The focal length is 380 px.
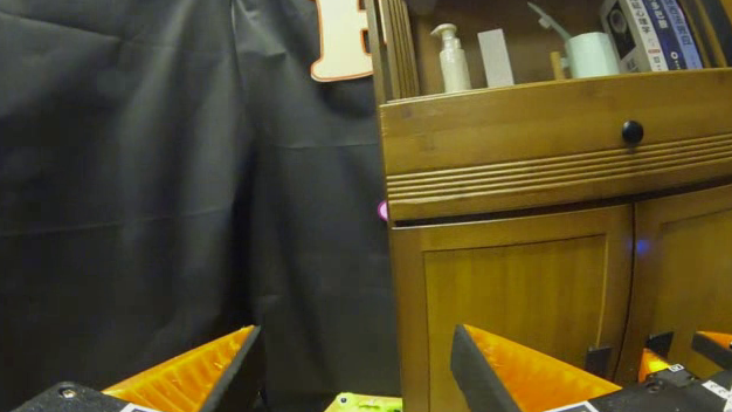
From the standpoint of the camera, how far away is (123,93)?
517 millimetres

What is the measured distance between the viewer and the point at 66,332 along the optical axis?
1.232ft

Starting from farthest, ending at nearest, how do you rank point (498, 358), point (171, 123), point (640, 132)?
1. point (171, 123)
2. point (640, 132)
3. point (498, 358)

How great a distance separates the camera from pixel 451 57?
0.584 meters

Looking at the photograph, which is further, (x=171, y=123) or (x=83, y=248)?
(x=171, y=123)

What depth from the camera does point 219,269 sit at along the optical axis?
0.652m

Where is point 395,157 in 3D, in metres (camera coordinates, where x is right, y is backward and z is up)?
(0.032, -0.400, 0.059)

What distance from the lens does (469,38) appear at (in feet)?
2.249

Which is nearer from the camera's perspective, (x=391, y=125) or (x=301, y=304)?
(x=391, y=125)

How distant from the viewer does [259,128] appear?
2.757 ft

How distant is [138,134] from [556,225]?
63.6cm

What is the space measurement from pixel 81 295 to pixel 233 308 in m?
0.336

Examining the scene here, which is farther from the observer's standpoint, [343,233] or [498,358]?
[343,233]

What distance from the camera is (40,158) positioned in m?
0.378

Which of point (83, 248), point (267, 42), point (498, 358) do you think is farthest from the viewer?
point (267, 42)

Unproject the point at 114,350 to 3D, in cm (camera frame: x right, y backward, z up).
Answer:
(-37.6, -43.8, -26.7)

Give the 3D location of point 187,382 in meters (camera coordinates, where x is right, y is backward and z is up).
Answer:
(-0.058, -0.102, -0.069)

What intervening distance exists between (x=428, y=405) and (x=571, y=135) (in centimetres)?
41.4

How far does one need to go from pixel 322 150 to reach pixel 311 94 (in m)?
0.156

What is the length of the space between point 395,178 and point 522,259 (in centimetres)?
16.9

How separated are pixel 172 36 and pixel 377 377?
3.376ft

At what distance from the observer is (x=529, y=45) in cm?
65.3

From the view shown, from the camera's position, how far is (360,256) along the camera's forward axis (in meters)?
0.853
